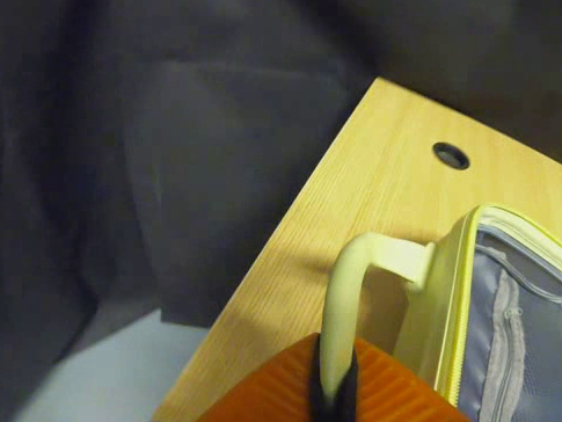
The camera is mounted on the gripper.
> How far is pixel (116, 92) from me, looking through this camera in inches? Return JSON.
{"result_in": 20.3}
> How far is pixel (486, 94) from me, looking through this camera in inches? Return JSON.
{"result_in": 18.8}
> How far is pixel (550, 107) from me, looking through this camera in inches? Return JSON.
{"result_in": 17.0}
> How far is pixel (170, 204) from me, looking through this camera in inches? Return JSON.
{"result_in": 27.5}
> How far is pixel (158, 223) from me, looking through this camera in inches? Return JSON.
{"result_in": 28.8}
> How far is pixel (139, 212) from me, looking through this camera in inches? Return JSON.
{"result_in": 28.1}
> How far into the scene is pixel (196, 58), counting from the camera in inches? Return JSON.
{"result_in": 20.4}
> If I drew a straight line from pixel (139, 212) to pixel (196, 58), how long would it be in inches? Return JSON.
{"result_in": 14.4}
